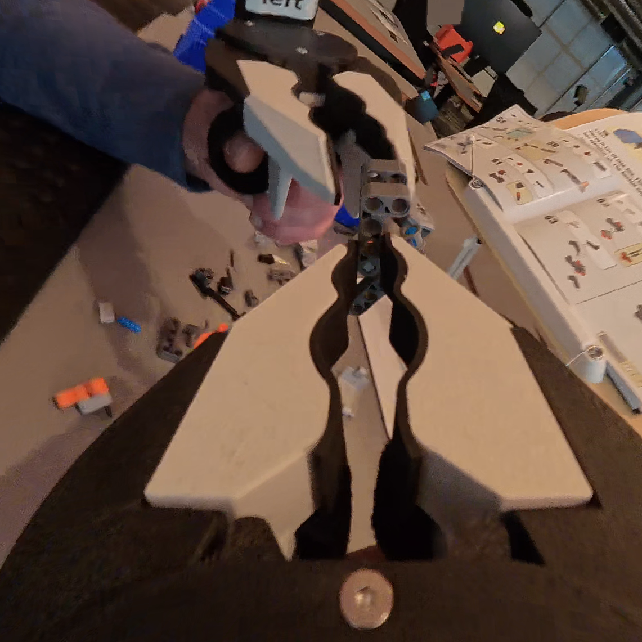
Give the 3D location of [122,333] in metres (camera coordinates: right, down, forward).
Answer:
(-0.126, 0.005, 0.317)

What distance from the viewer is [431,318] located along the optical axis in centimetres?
9.5

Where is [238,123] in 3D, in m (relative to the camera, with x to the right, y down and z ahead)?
(-0.037, -0.095, 0.212)

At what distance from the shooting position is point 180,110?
0.966 ft

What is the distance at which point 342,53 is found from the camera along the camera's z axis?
235mm

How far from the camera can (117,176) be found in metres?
0.377

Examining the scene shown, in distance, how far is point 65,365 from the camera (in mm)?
284

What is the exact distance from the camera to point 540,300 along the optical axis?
1.139ft

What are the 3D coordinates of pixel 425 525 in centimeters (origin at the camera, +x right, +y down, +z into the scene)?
(7.5, 13.5, 31.3)

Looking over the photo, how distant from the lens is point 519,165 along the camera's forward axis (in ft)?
1.336

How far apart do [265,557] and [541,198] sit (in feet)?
1.355

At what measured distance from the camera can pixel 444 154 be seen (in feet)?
1.507

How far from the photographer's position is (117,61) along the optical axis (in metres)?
0.308
